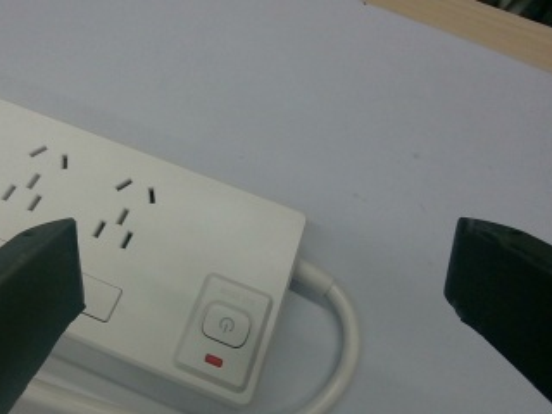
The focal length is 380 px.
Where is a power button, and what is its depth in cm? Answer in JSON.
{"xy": [225, 326], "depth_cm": 14.4}
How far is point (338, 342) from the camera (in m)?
0.171
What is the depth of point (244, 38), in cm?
25.2
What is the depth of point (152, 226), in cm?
16.2
